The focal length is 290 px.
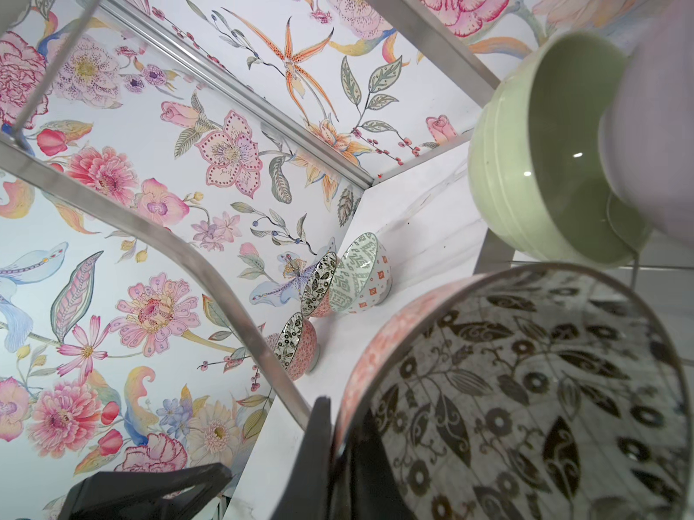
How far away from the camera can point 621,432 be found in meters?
0.115

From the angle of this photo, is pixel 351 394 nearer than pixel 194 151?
Yes

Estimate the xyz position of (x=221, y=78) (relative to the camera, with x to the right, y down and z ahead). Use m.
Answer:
(-0.268, -0.364, 0.596)

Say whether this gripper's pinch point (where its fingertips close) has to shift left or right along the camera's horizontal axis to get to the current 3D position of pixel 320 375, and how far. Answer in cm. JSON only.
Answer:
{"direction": "left", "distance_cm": 4.2}

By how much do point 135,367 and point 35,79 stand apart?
0.530m

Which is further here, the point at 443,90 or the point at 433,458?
the point at 443,90

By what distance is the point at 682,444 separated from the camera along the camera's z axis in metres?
0.102

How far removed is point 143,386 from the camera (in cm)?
57.4

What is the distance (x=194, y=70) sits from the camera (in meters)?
0.584

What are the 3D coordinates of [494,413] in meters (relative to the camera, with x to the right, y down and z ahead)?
(0.066, 0.064, 0.135)

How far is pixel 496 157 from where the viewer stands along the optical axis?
0.142 metres

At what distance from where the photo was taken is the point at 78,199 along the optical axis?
4.70 inches

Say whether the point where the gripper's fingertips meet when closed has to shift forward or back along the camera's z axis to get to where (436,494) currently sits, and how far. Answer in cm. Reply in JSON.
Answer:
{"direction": "forward", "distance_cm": 2.7}

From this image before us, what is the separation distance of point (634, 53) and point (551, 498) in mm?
165

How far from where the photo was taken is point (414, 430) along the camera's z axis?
12.8 cm

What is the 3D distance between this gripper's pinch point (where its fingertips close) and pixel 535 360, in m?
0.090

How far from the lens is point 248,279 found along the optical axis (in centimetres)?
65.4

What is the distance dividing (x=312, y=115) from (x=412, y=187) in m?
0.282

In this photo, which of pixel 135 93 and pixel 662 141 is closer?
pixel 662 141

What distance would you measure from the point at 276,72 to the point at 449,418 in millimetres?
600

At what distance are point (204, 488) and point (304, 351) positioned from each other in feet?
0.981

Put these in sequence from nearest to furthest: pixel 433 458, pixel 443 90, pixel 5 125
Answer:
pixel 433 458
pixel 443 90
pixel 5 125

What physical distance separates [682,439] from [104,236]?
2.402 ft

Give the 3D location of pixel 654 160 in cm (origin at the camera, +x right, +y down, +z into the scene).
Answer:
(10.5, -3.2, 10.2)

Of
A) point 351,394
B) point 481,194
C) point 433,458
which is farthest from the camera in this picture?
point 481,194

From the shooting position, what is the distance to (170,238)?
0.135 m

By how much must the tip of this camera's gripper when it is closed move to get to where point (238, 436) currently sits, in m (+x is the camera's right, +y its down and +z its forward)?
(-0.235, 0.315, 0.552)
